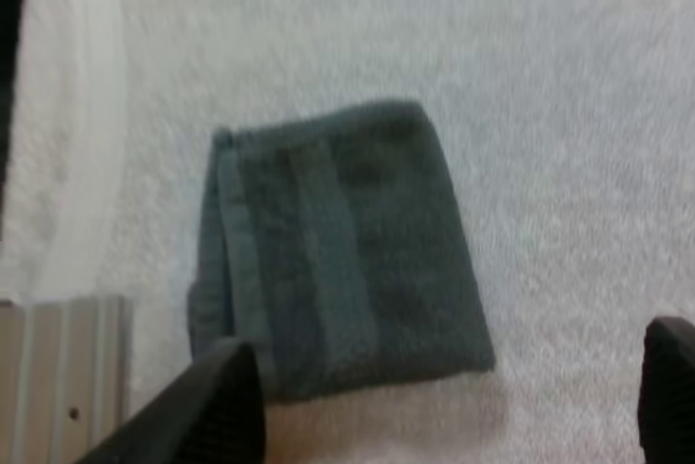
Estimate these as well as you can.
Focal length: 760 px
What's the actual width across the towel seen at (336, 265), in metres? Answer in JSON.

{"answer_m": 0.138}

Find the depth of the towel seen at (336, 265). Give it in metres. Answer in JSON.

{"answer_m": 0.387}

